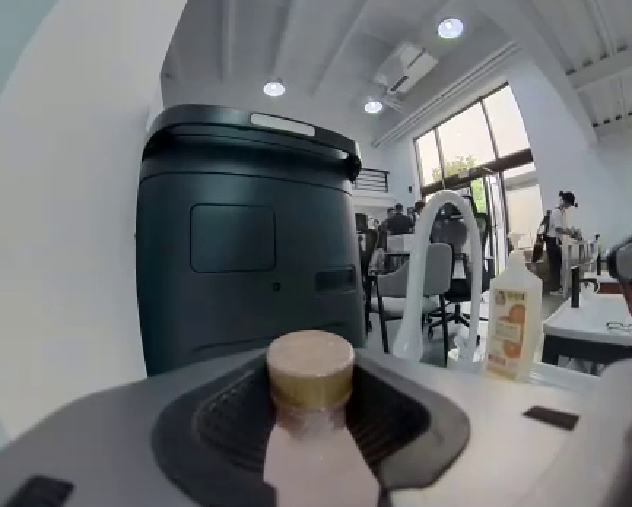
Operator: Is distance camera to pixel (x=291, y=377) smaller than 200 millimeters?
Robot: yes
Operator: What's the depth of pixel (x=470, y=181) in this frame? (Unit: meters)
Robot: 4.537 meters from the camera.
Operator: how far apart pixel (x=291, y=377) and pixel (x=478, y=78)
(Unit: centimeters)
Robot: 610.8 centimeters or so.
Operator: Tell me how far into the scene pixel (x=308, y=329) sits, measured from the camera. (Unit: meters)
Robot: Somewhere near 0.447 meters.
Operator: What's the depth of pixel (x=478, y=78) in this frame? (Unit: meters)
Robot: Its depth is about 3.349 meters.
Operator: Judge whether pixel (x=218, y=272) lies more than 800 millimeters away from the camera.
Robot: no
